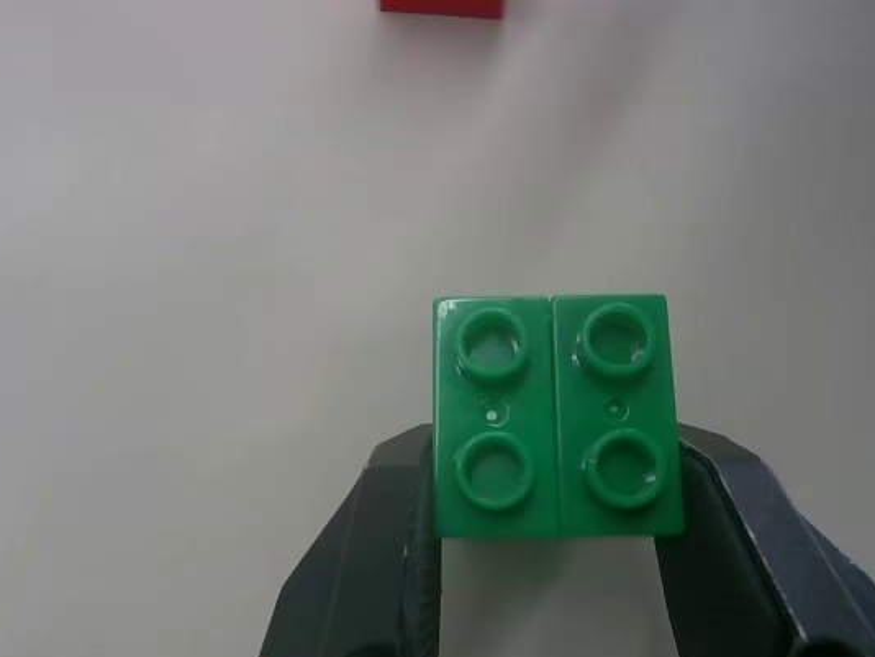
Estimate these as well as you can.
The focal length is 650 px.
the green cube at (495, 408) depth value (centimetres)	8.6
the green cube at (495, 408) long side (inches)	1.3
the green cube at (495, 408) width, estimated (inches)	0.6
